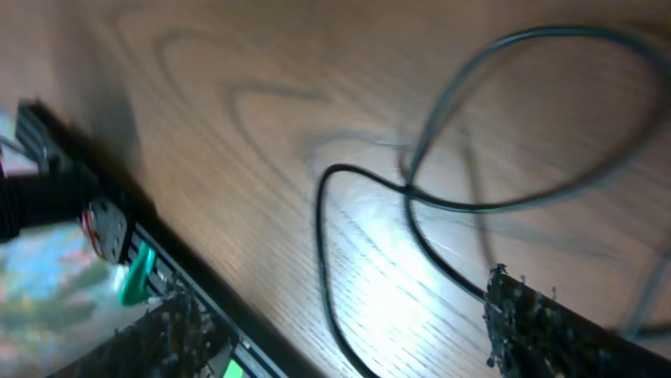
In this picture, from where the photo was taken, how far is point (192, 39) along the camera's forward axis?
12.40 inches

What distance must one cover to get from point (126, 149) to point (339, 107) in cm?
27.9

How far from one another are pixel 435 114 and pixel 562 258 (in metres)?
0.110

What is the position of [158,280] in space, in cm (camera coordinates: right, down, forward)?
(-17.8, 9.6, 34.8)

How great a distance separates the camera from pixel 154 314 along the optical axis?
0.079 m

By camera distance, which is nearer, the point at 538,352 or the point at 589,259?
the point at 538,352

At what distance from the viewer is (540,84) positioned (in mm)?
186

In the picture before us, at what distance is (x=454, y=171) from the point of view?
213mm

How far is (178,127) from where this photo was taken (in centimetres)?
33.8

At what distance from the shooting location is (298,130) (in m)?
0.267

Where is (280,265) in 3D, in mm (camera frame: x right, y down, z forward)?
(-44, 66, 291)

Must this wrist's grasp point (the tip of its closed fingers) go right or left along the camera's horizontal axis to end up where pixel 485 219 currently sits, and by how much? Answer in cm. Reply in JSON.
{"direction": "right", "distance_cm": 9.4}

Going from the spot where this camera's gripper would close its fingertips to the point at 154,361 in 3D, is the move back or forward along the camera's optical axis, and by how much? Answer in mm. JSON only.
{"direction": "back", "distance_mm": 21}

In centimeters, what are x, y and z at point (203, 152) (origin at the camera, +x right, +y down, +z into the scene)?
(-12.2, -3.3, 32.4)

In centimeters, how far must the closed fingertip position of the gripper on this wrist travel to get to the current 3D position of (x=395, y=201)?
14.9

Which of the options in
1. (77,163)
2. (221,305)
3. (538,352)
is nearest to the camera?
(538,352)

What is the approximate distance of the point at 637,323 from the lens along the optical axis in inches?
6.91

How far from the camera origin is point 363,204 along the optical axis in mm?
246

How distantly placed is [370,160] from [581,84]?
0.126 m

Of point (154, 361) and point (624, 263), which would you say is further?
point (624, 263)

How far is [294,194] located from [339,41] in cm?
12.1

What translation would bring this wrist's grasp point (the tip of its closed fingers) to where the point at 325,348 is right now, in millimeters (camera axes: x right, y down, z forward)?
(-5, 96, 182)

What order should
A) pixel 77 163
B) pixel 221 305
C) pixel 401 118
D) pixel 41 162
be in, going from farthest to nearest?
pixel 41 162 → pixel 77 163 → pixel 221 305 → pixel 401 118

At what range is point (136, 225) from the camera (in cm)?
35.6

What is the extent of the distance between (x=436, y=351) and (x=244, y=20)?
0.294 metres

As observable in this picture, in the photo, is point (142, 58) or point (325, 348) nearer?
point (325, 348)

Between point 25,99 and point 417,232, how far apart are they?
606 mm
